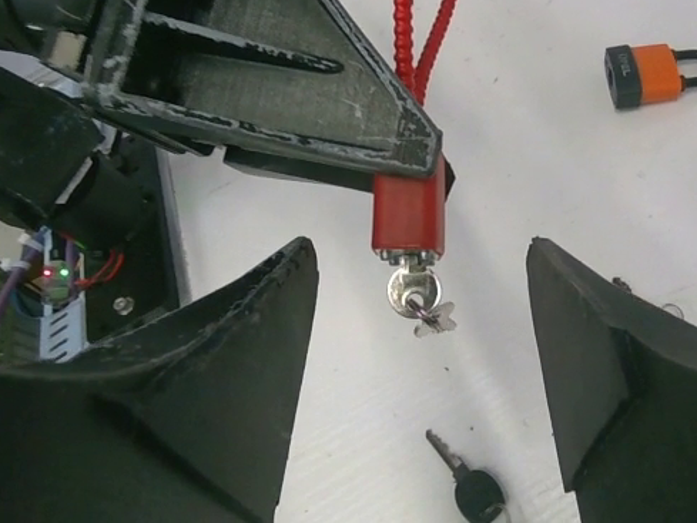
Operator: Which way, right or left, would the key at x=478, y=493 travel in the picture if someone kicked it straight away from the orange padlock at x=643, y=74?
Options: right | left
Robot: left
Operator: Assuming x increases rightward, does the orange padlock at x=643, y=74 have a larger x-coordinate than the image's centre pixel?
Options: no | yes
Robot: yes
